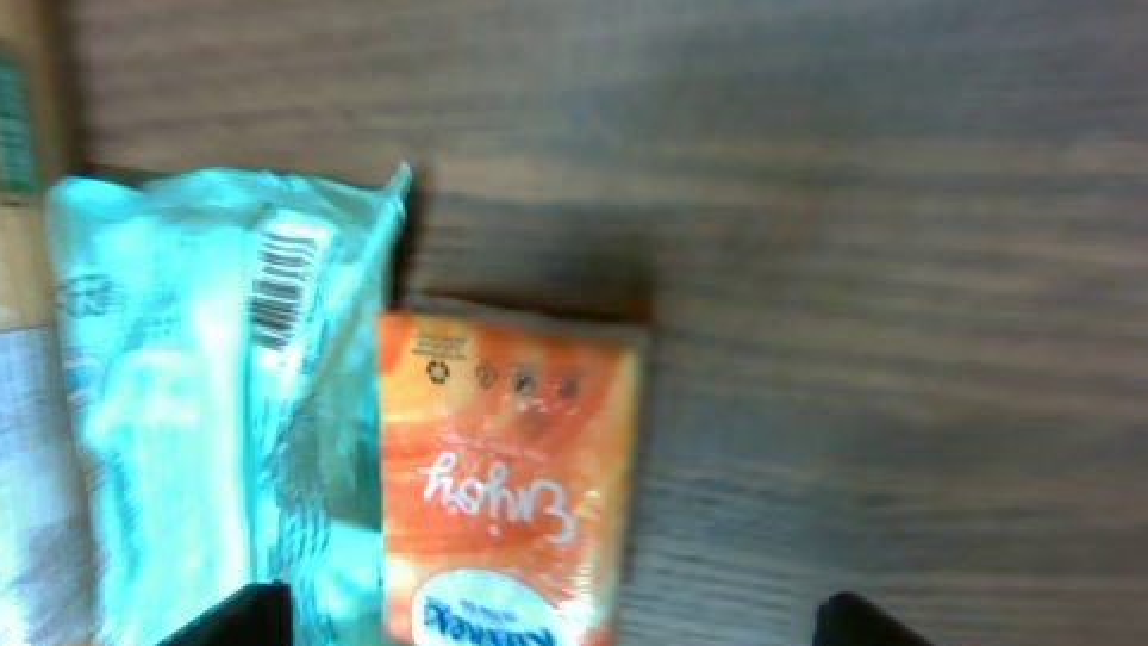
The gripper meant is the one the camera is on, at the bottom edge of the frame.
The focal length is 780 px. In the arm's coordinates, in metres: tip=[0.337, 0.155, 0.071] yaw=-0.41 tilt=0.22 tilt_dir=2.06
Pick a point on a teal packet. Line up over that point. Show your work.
Teal packet: pixel (220, 265)
Spot straight below the gripper: (602, 458)
Offset right in the picture ≈ -0.079 m
Offset up in the picture ≈ 0.031 m
Picture right, in the arm's axes = (cos(yaw), sin(yaw)) = (cos(-0.41), sin(-0.41)) = (0.917, -0.399)
Picture up, in the arm's axes = (-sin(yaw), cos(yaw)) = (0.399, 0.917)
Move = offset right × picture right + offset up × picture up = -0.079 × (0.917, -0.399) + 0.031 × (0.399, 0.917) = (-0.060, 0.060) m
Target = tip + move = (0.337, 0.155) + (-0.060, 0.060) = (0.277, 0.215) m
Distance to move = √((-0.060)² + 0.060²) = 0.085 m
Lined up before moving (within 0.02 m)? 0.085 ≥ 0.02, so no
